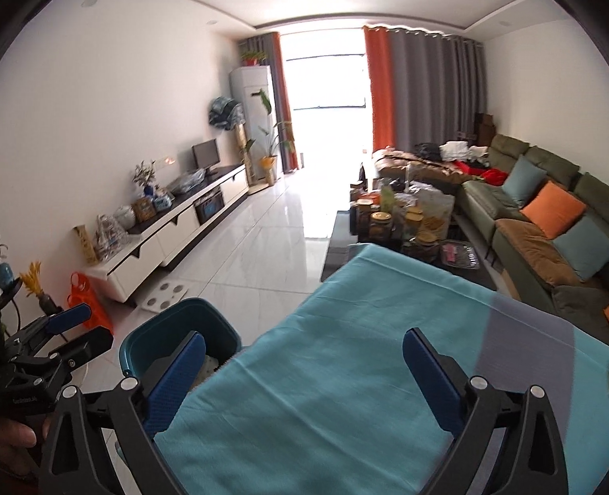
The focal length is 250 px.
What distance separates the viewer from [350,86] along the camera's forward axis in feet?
9.864

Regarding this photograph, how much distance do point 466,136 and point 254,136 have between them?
2882 mm

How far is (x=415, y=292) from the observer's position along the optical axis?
300 millimetres

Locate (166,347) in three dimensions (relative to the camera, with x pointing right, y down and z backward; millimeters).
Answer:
(-267, 188, -388)

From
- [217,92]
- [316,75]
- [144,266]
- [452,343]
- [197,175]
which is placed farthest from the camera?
[316,75]

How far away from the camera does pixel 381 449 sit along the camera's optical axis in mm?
146

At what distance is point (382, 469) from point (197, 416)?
6.97 inches

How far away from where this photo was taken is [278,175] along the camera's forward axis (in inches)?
134.68

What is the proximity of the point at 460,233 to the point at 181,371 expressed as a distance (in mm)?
1248

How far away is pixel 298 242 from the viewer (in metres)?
1.894

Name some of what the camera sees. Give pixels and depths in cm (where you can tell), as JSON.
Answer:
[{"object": "white TV cabinet", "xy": [174, 232], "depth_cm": 170.2}, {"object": "orange bag", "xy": [88, 296]}, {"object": "green sofa", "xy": [506, 210], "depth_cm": 124.7}, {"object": "teal tablecloth", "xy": [341, 368], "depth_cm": 22.3}]

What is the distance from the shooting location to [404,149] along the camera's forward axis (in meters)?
3.104

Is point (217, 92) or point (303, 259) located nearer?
point (303, 259)

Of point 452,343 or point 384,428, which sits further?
point 452,343

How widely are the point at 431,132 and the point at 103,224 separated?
3835 mm

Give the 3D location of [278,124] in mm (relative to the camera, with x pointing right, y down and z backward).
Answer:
(-363, -1778, -3205)

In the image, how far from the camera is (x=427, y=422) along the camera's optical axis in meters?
0.159

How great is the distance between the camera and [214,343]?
1.353 feet
